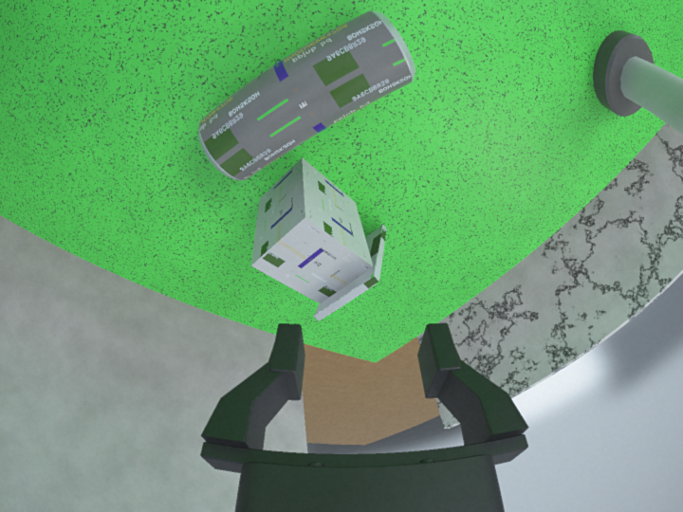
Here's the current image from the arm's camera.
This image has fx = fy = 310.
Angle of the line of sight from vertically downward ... 45 deg
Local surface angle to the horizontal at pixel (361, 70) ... 3 deg
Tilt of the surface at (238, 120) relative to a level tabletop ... 32 deg
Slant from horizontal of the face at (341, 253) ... 0 deg
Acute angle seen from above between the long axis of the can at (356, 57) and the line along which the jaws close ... 30 deg
